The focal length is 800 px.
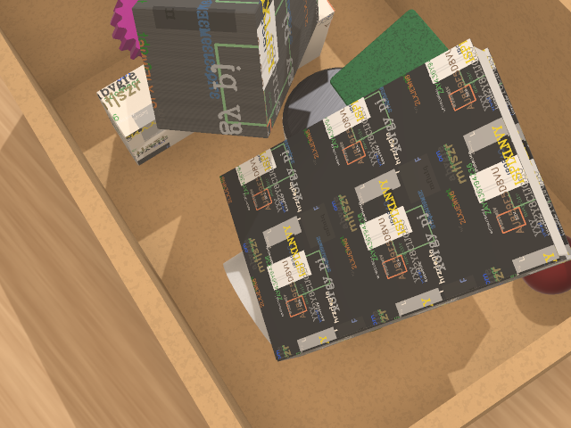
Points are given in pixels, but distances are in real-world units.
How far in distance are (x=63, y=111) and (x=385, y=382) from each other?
0.332m

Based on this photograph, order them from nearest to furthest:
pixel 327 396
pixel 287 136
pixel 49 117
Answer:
pixel 49 117 < pixel 327 396 < pixel 287 136

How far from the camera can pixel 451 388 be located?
1.789 feet

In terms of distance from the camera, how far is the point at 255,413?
0.547m

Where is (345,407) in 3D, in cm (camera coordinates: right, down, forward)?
(4.1, 13.1, 54.5)

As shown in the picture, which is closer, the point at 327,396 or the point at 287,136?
the point at 327,396

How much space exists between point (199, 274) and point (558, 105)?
10.71 inches

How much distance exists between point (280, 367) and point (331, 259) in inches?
5.60

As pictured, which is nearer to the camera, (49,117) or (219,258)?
(49,117)

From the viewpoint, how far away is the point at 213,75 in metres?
0.425

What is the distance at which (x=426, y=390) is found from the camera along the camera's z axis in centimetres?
54.6

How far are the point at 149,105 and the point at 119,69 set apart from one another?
0.429ft

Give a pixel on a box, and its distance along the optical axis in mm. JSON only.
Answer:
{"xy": [222, 61], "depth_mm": 418}

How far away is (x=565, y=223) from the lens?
58.3 cm

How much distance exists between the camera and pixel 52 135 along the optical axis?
1.460ft

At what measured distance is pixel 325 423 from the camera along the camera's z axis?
1.778 ft

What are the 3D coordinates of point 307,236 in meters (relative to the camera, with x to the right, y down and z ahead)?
(0.012, 0.013, 0.453)

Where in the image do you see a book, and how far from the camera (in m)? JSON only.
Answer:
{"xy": [393, 207], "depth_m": 0.424}

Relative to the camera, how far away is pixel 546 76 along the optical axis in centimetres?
51.1
